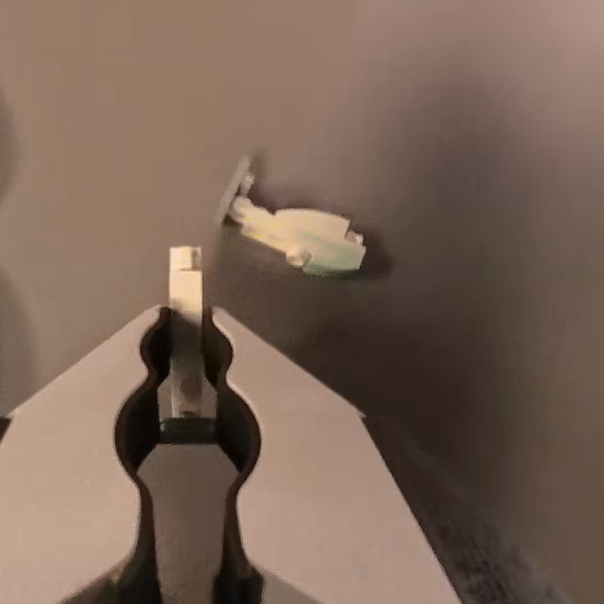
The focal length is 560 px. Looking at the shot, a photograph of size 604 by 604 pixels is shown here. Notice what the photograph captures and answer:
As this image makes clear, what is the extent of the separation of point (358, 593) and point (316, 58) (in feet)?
0.678

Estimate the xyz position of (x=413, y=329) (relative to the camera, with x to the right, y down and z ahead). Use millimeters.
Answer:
(34, 11, 198)

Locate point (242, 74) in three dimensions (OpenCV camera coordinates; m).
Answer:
(-0.026, -0.083, 0.219)

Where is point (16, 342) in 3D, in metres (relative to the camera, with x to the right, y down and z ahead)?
(-0.091, 0.013, 0.160)

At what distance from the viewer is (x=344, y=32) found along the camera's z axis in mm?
238

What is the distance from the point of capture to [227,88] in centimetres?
21.5

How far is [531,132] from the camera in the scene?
241 mm

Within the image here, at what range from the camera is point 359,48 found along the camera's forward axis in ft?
0.777

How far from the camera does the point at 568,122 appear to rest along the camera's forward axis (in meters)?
0.248

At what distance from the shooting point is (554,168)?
0.238 metres

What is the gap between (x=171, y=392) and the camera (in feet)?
0.445

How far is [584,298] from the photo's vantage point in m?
0.219

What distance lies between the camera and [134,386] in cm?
9.7
